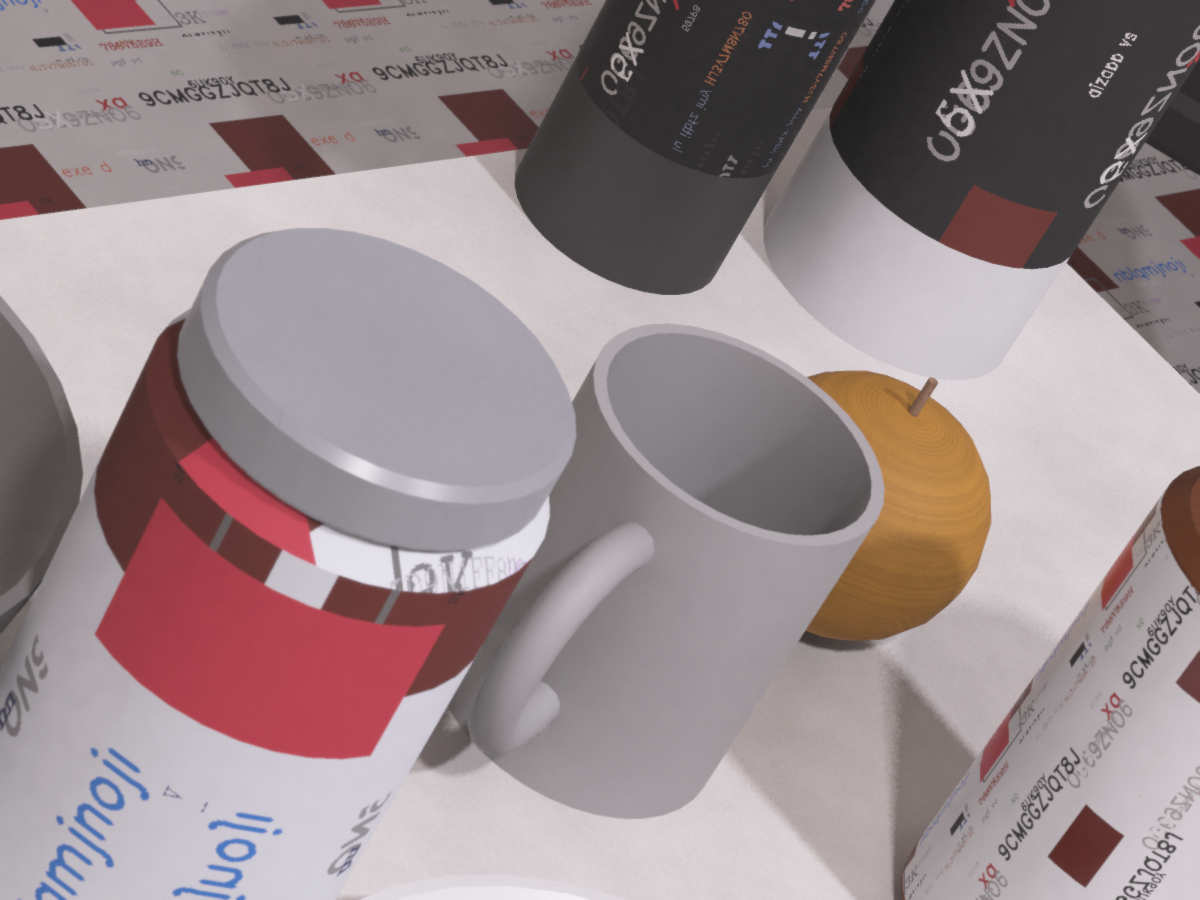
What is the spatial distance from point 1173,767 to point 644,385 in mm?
141

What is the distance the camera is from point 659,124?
2.967 feet

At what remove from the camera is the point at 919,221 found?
936mm

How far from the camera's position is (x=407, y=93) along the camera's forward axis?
2.233m

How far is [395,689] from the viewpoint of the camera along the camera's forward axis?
2.028 ft

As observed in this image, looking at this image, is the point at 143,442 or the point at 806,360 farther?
the point at 806,360

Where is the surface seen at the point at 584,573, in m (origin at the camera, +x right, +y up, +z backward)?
(-0.003, -0.024, -0.708)

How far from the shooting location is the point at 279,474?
59.1 cm

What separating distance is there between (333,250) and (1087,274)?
185.3cm

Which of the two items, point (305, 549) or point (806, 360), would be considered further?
point (806, 360)

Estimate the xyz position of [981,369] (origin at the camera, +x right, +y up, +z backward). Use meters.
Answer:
(0.104, 0.022, -0.973)

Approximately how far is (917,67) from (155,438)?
1.212ft

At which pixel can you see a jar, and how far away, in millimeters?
(275, 576), 597 millimeters

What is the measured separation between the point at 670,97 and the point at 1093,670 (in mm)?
228

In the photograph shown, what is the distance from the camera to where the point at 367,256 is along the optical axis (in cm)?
63.3

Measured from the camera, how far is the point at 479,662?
76.4 centimetres

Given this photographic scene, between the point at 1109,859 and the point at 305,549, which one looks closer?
the point at 305,549

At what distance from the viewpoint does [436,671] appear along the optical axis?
62.2 cm
